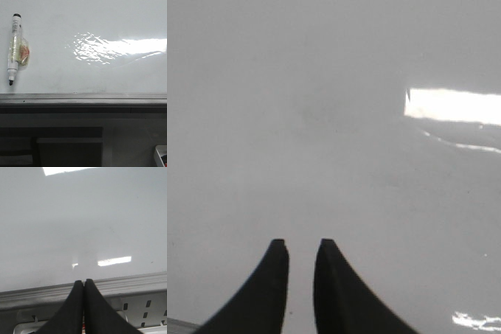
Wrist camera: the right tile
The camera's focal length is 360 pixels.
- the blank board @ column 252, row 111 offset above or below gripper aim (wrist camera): Up: 0.015 meters
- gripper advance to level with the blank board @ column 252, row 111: 0.159 meters
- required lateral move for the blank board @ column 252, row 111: Left
